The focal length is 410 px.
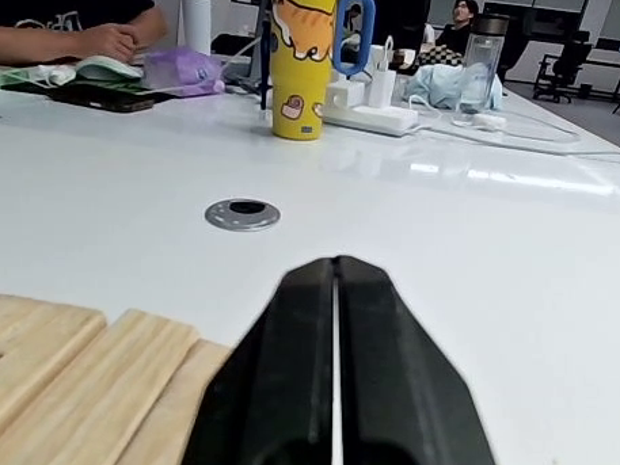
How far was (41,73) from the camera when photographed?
721 millimetres

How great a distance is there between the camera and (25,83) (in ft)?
2.295

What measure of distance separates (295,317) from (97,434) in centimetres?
8.7

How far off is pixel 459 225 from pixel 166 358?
0.267m

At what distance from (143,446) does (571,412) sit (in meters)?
0.172

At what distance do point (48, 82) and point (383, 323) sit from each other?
0.836 metres

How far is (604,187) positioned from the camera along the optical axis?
0.478 metres

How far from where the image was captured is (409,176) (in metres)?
0.450

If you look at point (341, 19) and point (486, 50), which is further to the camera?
point (486, 50)

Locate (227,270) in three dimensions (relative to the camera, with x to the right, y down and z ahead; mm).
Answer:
(-50, 23, 251)

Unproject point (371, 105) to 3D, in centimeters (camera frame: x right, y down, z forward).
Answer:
(10.0, -20.8, 68.0)

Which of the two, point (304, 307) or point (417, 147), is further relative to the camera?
point (417, 147)

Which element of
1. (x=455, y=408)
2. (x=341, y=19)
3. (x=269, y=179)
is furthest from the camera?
(x=341, y=19)

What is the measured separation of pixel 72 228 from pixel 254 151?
24.7 cm

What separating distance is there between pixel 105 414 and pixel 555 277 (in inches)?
10.96

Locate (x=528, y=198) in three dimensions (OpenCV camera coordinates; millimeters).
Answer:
(225, -35, 420)

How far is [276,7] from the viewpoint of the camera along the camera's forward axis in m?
0.505

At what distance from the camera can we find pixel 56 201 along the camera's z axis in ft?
1.052

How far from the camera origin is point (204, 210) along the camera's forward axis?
1.074 feet

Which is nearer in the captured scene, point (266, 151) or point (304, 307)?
point (304, 307)

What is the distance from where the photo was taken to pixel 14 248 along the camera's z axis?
254 millimetres

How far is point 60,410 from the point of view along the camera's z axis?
0.125 m

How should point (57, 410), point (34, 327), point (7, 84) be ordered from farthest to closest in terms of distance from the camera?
1. point (7, 84)
2. point (34, 327)
3. point (57, 410)
